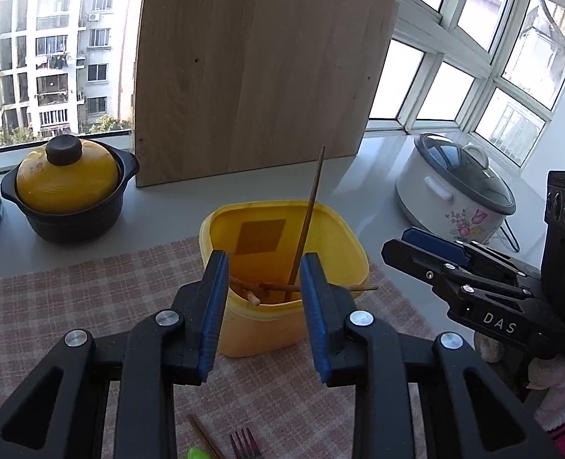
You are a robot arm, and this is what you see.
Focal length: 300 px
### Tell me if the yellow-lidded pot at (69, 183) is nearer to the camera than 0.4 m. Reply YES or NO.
YES

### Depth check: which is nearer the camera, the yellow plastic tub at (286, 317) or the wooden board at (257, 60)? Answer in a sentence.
Looking at the yellow plastic tub at (286, 317) and the wooden board at (257, 60), the camera sits closer to the yellow plastic tub.

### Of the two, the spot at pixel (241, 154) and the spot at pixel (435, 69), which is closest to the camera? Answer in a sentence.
Looking at the spot at pixel (241, 154) and the spot at pixel (435, 69), the camera sits closer to the spot at pixel (241, 154).

